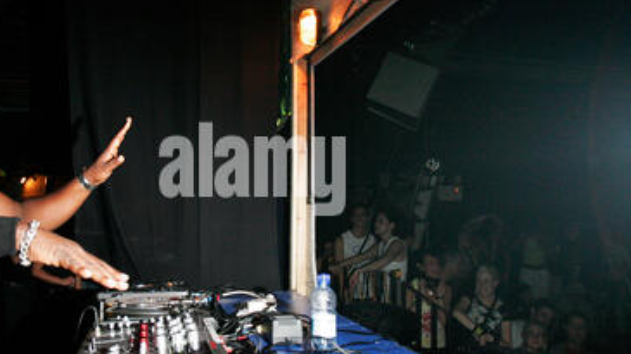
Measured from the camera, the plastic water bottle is 1.34 m away.
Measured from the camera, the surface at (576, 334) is 1.29 m away.
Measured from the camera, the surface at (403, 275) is 1.95 m away.
